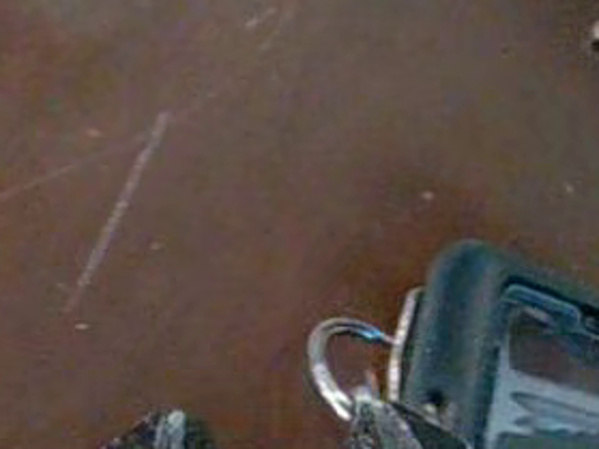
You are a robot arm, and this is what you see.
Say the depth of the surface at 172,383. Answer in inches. roughly 5 inches
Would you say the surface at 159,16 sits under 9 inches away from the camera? yep
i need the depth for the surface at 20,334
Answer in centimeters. roughly 11 centimeters
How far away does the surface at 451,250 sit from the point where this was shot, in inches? roughly 6 inches
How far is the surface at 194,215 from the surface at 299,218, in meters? roughly 0.02 meters
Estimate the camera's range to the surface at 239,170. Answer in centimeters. roughly 14 centimeters
